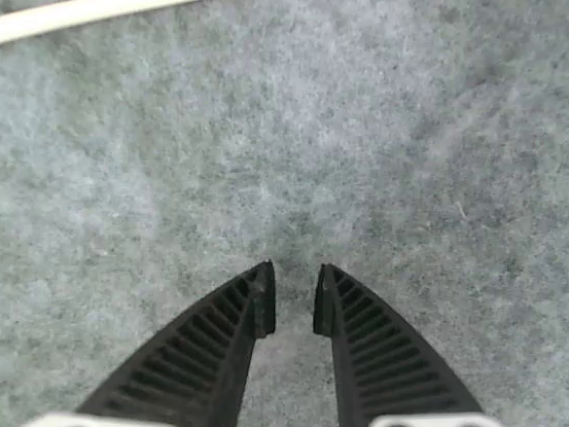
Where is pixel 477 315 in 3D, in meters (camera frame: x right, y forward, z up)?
(0.059, 0.140, -0.031)

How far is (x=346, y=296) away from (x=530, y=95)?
0.082 meters

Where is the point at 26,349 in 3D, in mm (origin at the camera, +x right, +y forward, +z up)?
(-70, 131, -37)

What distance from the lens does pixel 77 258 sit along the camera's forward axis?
12.9 cm

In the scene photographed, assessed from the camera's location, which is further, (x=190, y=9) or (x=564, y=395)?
(x=564, y=395)

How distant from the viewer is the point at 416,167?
13.3 cm

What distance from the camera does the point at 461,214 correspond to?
0.136m

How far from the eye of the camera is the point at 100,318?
13.1 centimetres

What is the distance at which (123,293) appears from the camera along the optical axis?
0.131 metres

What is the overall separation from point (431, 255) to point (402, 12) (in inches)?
2.78

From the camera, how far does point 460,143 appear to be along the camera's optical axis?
133 mm

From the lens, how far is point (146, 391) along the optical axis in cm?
8.5

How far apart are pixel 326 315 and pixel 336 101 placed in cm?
5.9

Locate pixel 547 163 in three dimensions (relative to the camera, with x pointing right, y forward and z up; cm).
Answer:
(7.9, 13.6, 1.5)

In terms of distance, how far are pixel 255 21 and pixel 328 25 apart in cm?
2.0

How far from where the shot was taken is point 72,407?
134mm

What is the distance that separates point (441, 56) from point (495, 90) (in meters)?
0.019

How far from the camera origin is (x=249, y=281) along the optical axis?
0.119 metres

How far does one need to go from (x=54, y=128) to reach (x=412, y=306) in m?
0.111
